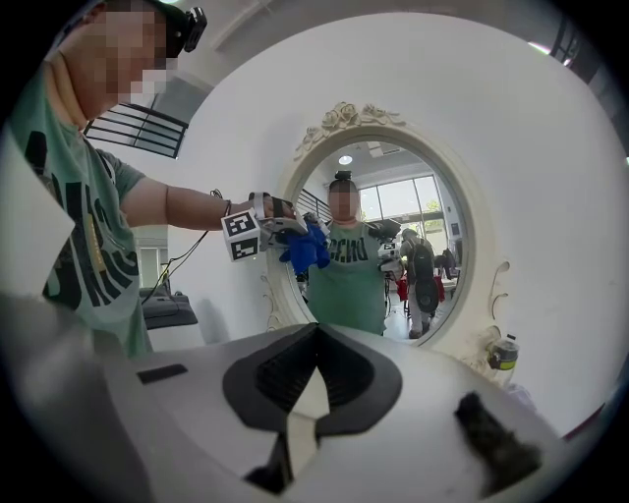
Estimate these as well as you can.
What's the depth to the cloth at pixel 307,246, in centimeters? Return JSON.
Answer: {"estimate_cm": 35.1}
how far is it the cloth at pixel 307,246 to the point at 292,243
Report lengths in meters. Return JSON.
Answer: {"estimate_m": 0.036}
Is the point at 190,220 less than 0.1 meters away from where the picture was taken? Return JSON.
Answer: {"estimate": false}
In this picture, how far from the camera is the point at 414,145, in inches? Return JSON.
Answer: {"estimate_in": 10.2}
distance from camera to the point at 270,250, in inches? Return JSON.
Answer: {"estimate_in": 16.6}
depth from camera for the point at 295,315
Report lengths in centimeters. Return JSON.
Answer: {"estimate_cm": 38.4}
